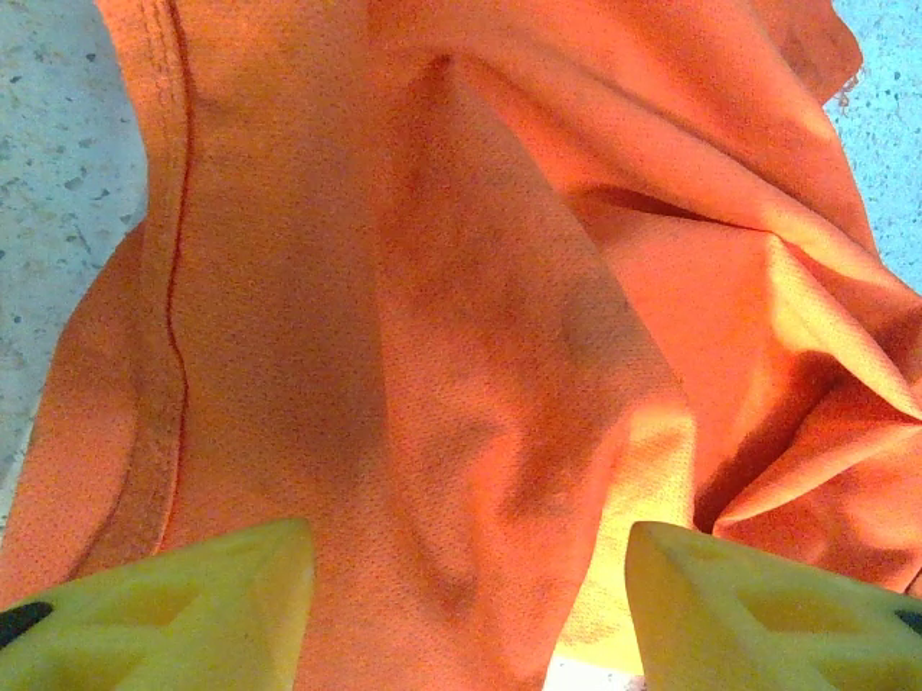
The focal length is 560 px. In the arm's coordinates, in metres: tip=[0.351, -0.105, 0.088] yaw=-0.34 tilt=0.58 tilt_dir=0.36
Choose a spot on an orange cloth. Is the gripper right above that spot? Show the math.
Orange cloth: at (484, 287)
Where the gripper would land: (377, 463)
Offset right in the picture ≈ 0.031 m
Offset up in the picture ≈ 0.043 m
Picture right, in the arm's axes = (cos(yaw), sin(yaw)) = (cos(-0.34), sin(-0.34)) = (0.943, -0.333)
Picture up, in the arm's axes = (-sin(yaw), cos(yaw)) = (0.333, 0.943)
Move = offset right · picture right + offset up · picture up = 0.031 · (0.943, -0.333) + 0.043 · (0.333, 0.943) = (0.044, 0.030) m
Goal = tip + move = (0.351, -0.105) + (0.044, 0.030) = (0.395, -0.075) m
Length of the move = √(0.044² + 0.030²) = 0.053 m
Lined up (within 0.02 m)? 0.053 ≥ 0.02, so no
